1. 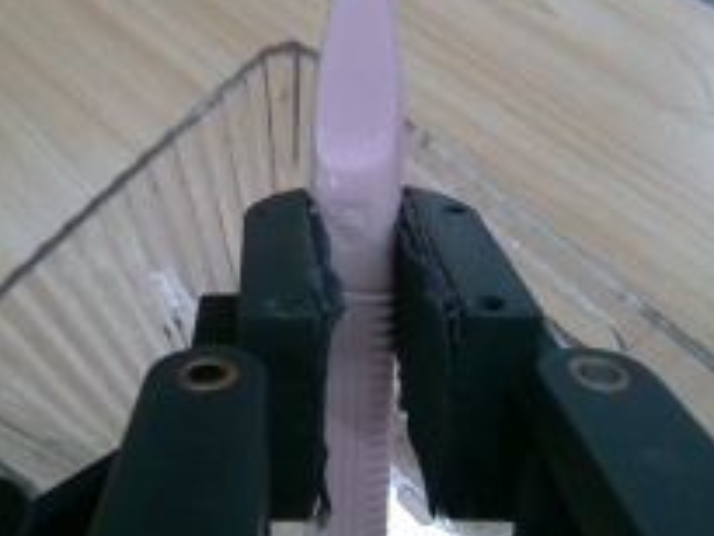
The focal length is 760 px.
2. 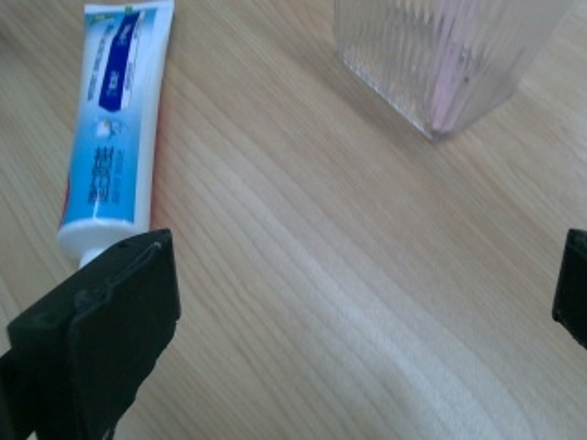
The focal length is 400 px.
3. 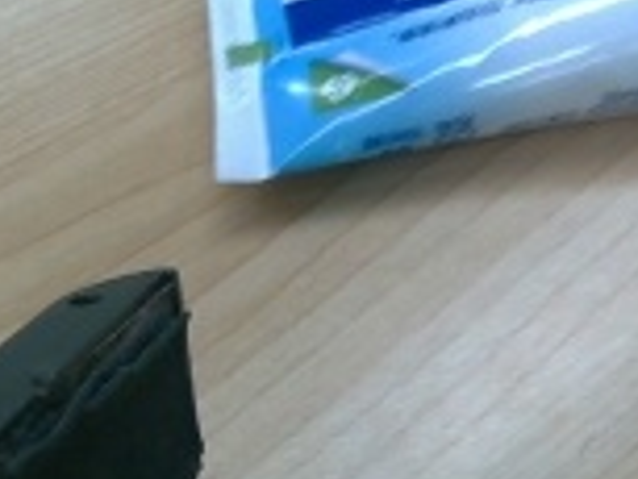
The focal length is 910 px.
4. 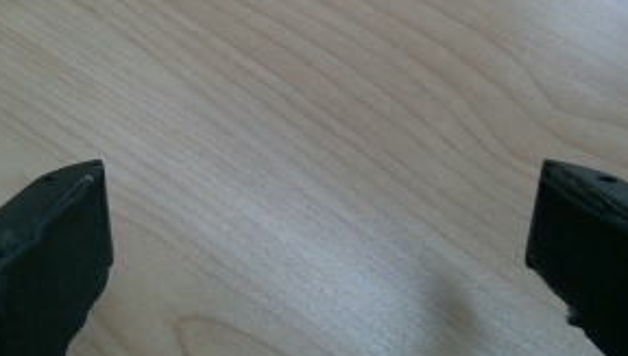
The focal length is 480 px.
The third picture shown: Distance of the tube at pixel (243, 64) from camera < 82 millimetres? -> nope
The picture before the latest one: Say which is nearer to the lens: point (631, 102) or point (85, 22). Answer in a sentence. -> Of point (631, 102) and point (85, 22), the camera is closer to point (631, 102).
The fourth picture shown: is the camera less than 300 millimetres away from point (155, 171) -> yep
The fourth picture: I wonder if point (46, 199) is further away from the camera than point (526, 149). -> nope
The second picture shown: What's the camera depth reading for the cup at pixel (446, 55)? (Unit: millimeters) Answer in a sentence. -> From where the picture was taken, the cup at pixel (446, 55) is about 179 millimetres away.
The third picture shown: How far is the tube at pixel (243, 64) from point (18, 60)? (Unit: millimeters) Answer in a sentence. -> Between the tube at pixel (243, 64) and point (18, 60), the distance is 44 millimetres.
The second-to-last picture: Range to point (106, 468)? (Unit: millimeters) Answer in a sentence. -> Measured from the camera, point (106, 468) is 85 millimetres away.
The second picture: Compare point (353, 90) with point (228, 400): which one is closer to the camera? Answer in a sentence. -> Out of point (353, 90) and point (228, 400), closest to the camera is point (228, 400).
